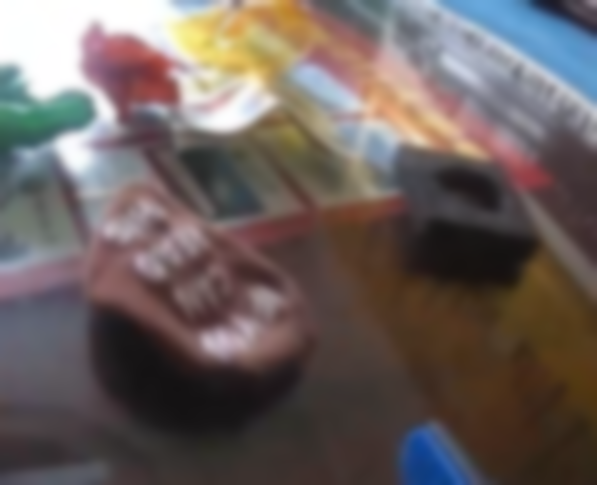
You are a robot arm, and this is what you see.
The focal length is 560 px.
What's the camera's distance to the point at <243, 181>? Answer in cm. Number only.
26.7
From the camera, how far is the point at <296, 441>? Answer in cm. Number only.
16.7
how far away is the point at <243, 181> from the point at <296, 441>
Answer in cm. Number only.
13.7
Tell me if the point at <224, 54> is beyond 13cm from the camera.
Yes.
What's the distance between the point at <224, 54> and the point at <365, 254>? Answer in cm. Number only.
14.7
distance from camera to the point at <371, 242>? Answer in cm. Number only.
25.3
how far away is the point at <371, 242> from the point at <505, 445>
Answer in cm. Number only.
10.8
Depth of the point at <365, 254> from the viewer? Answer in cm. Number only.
24.6
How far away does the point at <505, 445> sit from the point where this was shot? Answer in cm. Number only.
18.3
